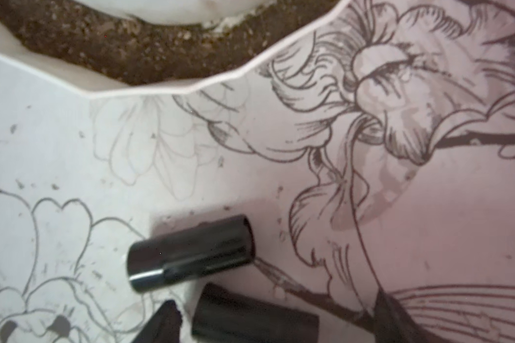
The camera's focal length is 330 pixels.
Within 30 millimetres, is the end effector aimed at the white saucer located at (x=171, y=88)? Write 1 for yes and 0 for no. 0
